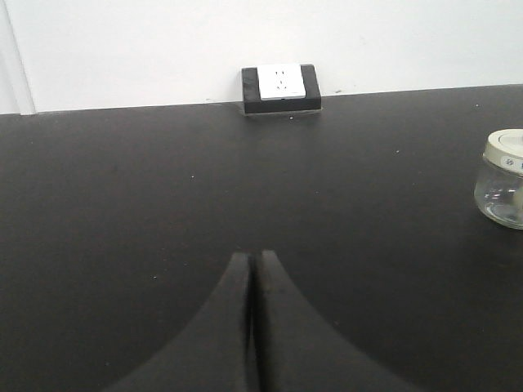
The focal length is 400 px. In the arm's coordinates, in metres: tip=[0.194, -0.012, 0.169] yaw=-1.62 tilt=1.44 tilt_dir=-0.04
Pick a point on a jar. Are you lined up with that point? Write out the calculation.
Jar: at (501, 180)
Going straight down, the gripper lands: below the picture
Offset right in the picture ~ 0.232 m
Offset up in the picture ~ 0.241 m
Picture right, in the arm's axes = (cos(yaw), sin(yaw)) = (cos(-1.62), sin(-1.62)) = (-0.049, -0.999)
Picture up, in the arm's axes = (-sin(yaw), cos(yaw)) = (0.999, -0.049)
Move = offset right * picture right + offset up * picture up = 0.232 * (-0.049, -0.999) + 0.241 * (0.999, -0.049) = (0.229, -0.244) m
Goal = tip + move = (0.194, -0.012) + (0.229, -0.244) = (0.423, -0.256) m
Length of the move = sqrt(0.229**2 + (-0.244)**2) = 0.335 m
Lined up (within 0.02 m)? 0.335 >= 0.02, so no
